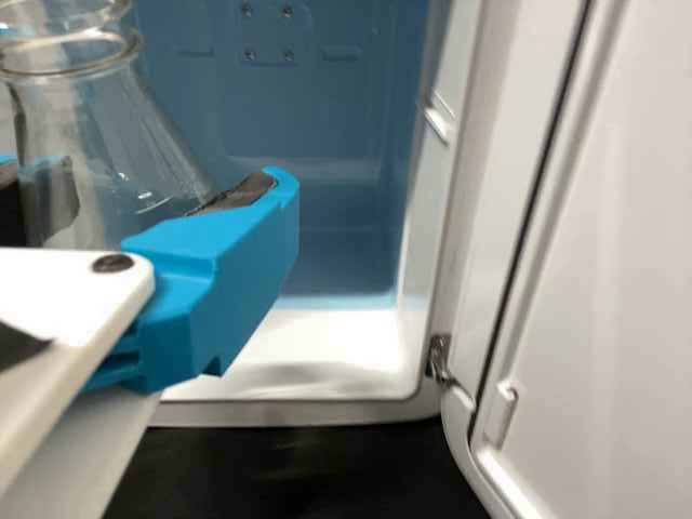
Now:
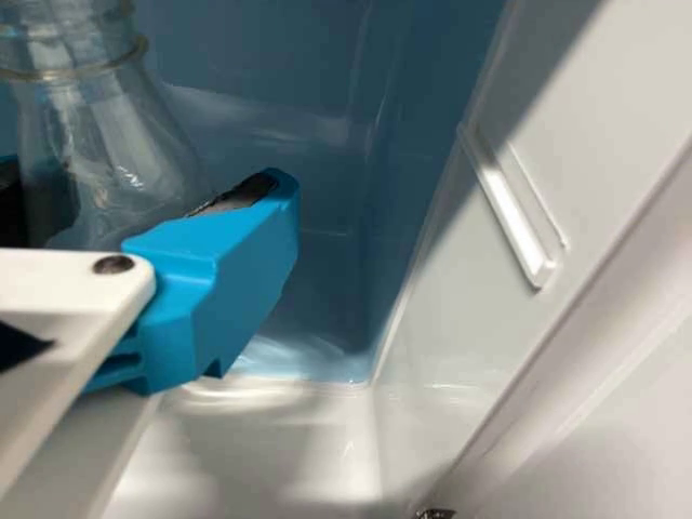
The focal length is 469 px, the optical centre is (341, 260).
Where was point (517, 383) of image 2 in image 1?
[447, 198]
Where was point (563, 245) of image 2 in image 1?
[449, 114]
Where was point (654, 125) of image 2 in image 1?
[462, 45]
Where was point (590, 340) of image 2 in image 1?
[470, 157]
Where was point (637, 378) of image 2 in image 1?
[489, 164]
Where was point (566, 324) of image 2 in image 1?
[457, 152]
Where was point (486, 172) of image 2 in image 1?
[425, 110]
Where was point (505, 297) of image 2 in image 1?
[437, 161]
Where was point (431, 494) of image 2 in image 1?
[427, 315]
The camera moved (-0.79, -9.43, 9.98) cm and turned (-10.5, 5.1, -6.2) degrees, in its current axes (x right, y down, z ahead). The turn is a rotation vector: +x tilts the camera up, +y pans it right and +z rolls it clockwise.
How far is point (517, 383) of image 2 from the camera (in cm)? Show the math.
Same point in image 1: (447, 198)
Lens distortion: small
Corrected for the turn = (447, 198) rotated by (10.5, -5.1, 6.2) degrees = (418, 119)
Shift in y = 119 - 383 = -264 px
Pixels from centre = 119 - 260 = -141 px
Depth = (focal length * move down - pixels from centre * move ahead) / shift = (469 * (-9.43) - (-141) * 9.98) / (-264) = (-4422.67 - (-1407.18)) / (-264) = -3015.49 / (-264) = 11.4 cm
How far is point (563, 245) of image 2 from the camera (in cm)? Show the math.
Same point in image 1: (449, 114)
Lens distortion: small
Corrected for the turn = (449, 114) rotated by (10.5, -5.1, 6.2) degrees = (433, 28)
Shift in y = 28 - 245 = -217 px
Pixels from centre = 28 - 260 = -232 px
Depth = (focal length * move down - pixels from centre * move ahead) / shift = (469 * (-9.43) - (-232) * 9.98) / (-217) = (-4422.67 - (-2315.36)) / (-217) = -2107.31 / (-217) = 9.7 cm
